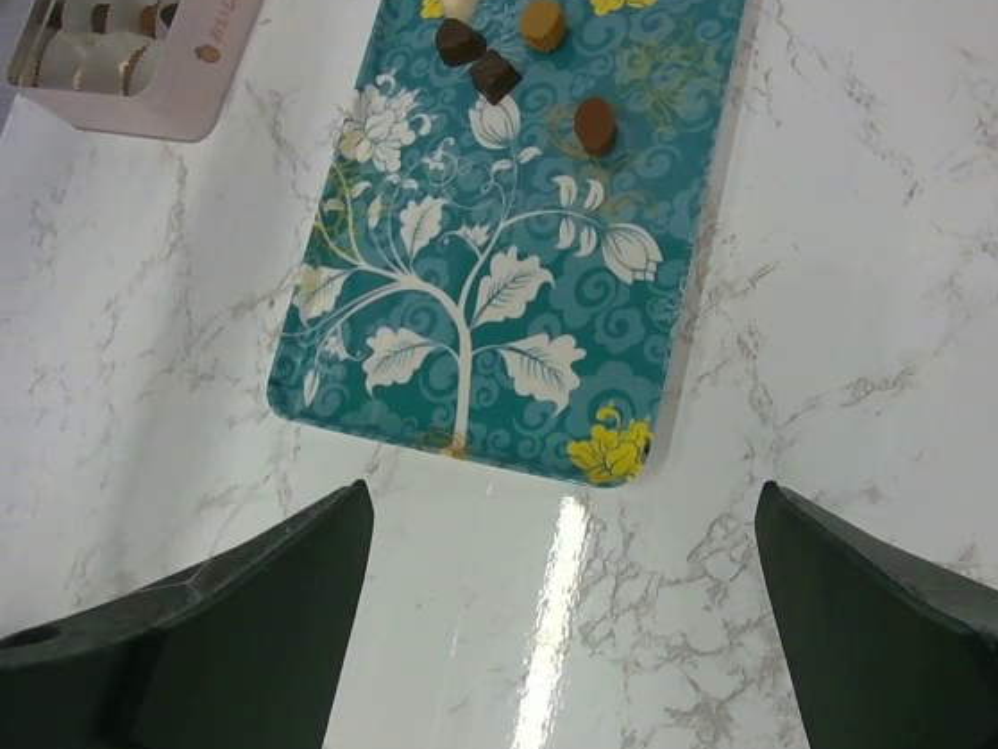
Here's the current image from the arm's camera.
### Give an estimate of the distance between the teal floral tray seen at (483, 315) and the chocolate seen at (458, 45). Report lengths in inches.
7.6 in.

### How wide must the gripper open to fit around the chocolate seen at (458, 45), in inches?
1.2 in.

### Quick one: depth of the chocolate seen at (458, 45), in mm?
470 mm.

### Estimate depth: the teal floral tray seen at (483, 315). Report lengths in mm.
435 mm.

